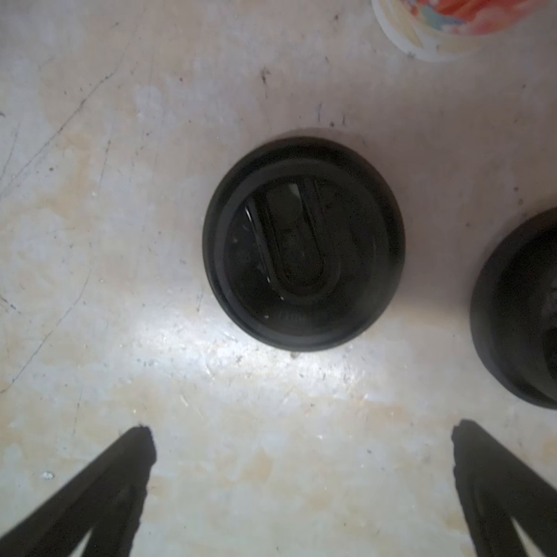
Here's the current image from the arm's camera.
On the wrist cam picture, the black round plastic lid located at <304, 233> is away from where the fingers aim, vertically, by 4.3 cm up.
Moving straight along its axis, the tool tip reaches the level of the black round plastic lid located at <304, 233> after 6.2 cm.
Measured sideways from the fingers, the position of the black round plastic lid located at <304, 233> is 0.1 cm right.
